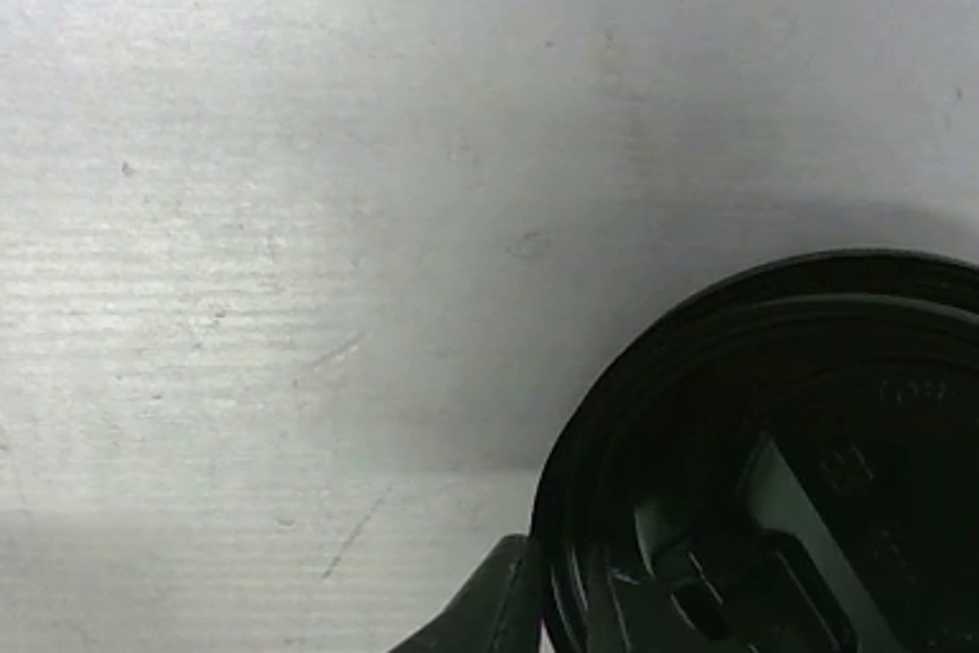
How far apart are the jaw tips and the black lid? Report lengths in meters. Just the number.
0.052
